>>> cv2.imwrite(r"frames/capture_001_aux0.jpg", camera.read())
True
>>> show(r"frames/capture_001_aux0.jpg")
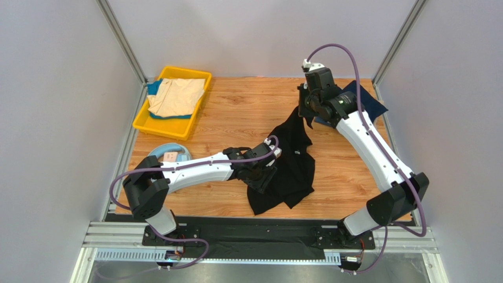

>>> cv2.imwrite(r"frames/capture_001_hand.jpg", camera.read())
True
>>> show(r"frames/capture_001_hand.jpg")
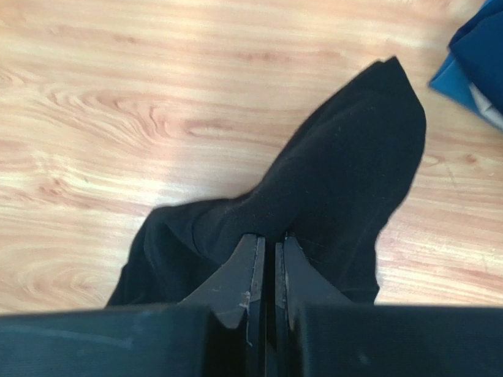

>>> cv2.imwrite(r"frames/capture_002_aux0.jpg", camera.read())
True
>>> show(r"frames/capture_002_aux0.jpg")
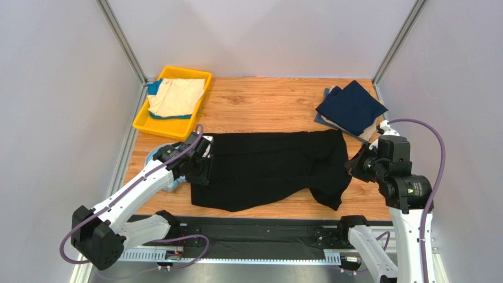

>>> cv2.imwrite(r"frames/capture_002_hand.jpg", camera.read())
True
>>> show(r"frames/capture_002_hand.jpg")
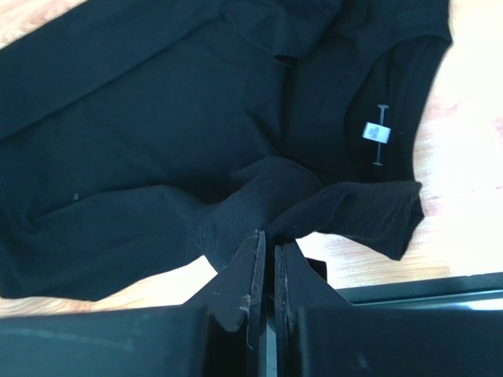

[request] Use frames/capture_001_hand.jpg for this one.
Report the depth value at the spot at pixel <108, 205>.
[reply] about 43.4 centimeters
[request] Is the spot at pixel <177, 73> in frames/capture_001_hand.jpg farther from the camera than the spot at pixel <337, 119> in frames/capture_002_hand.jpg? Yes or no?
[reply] yes
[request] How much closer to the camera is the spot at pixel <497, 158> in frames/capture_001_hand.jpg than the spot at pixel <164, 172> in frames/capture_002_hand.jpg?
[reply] 7.8 centimeters
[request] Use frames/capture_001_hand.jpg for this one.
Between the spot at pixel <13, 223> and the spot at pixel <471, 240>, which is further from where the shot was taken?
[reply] the spot at pixel <13, 223>
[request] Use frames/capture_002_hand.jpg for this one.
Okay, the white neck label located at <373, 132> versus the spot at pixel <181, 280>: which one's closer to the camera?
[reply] the white neck label located at <373, 132>
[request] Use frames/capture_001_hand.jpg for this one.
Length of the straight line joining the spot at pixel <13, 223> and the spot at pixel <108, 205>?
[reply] about 11.4 centimeters
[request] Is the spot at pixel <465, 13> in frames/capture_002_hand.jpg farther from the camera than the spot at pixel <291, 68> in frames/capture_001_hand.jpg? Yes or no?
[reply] no
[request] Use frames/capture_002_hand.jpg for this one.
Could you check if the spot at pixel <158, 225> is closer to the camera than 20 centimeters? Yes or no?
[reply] no
